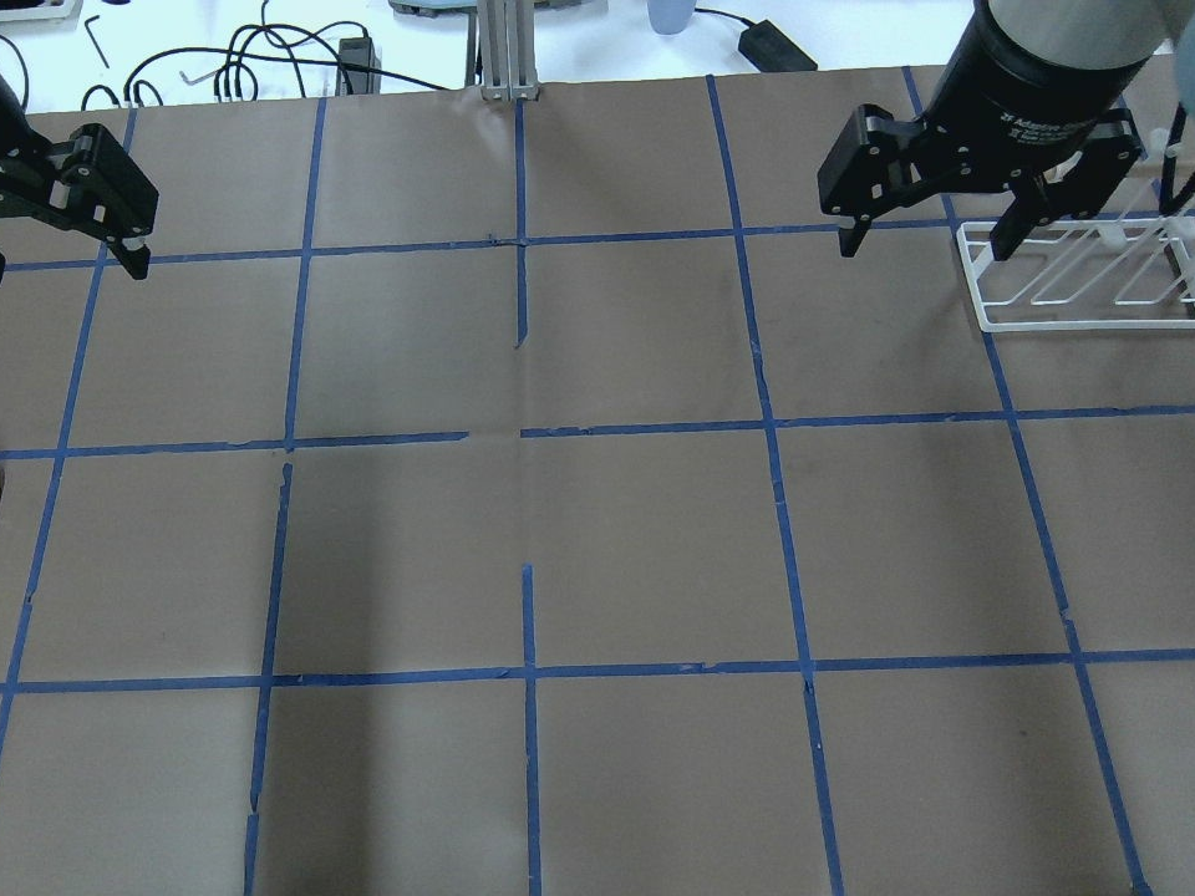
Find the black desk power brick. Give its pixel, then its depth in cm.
(761, 42), 115.9 cm
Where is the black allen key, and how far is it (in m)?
(92, 19), 1.291 m
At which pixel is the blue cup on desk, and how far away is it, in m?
(666, 16), 1.176 m
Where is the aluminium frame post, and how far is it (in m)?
(507, 28), 0.970 m
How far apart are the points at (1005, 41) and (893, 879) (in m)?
0.63
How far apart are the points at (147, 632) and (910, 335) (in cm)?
81.7
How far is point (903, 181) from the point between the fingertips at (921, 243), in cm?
7.1
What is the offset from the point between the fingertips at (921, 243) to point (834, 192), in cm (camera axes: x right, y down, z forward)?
-7.5, -1.6, -5.5
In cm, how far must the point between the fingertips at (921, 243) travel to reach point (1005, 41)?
17.4
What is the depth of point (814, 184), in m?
0.49
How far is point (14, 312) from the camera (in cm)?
98.6
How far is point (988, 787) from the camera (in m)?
0.73
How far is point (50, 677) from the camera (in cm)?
80.5
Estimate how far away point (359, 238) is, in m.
0.99
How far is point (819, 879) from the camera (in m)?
0.70
